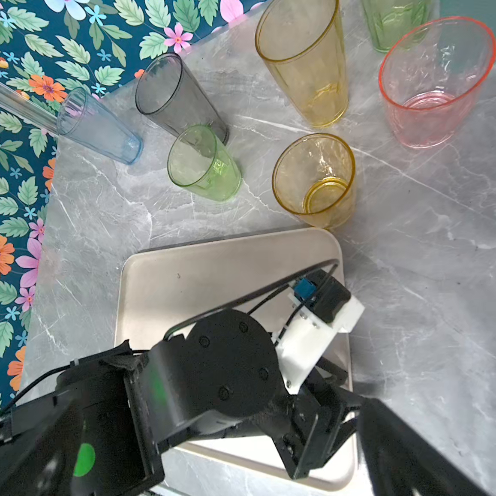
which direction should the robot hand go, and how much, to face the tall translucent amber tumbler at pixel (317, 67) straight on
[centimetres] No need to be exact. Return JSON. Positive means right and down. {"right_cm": 11, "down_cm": -11}
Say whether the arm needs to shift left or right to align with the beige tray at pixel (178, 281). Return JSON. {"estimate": "left"}
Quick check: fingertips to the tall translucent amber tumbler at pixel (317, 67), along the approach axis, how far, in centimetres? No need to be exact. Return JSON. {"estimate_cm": 28}
